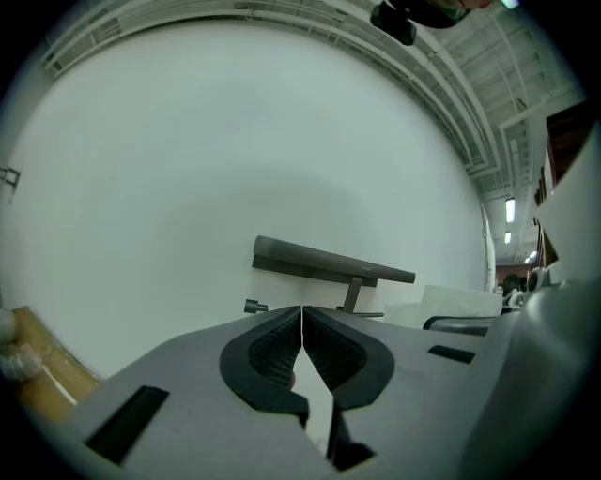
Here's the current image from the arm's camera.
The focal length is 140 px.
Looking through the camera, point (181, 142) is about 21.6 cm away.
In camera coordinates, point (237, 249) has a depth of 23.3 cm.
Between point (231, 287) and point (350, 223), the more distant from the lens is point (350, 223).
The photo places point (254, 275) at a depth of 23.8 cm.
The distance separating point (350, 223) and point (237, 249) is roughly 24.4 cm.
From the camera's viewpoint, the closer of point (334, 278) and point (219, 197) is point (219, 197).
